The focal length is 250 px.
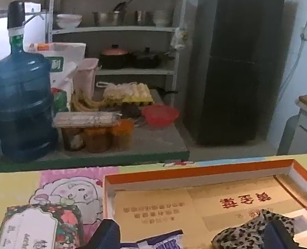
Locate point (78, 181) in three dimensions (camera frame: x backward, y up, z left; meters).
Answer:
(-0.343, -0.079, 0.111)

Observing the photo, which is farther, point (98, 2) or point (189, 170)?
point (98, 2)

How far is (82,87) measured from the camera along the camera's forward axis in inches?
52.90

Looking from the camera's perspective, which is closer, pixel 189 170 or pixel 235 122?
pixel 189 170

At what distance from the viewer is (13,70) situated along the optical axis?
78.3 centimetres

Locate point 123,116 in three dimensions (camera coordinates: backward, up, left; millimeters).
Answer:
(-1244, 41, 152)

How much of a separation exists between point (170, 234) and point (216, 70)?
173.5 centimetres

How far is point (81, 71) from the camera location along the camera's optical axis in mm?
1298

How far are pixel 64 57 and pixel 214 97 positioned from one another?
3.876 ft

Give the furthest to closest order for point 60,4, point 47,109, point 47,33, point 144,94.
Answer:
point 60,4, point 47,33, point 144,94, point 47,109

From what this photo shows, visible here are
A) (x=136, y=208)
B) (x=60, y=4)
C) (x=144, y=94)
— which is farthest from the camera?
(x=60, y=4)

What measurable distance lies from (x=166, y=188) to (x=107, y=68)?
1.719 metres

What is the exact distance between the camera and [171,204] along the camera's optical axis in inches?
12.00

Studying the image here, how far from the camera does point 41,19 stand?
1.498m

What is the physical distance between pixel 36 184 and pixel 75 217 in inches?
5.96

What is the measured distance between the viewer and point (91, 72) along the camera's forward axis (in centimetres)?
134.2

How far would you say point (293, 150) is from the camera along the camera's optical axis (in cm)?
114.3

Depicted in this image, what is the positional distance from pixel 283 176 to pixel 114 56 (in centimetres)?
171.5

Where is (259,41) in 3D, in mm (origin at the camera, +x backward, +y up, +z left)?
(-1750, 677, -800)

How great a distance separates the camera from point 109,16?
1808 mm

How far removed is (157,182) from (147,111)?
93.2cm

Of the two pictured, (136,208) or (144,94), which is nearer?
(136,208)

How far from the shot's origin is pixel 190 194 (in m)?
0.320
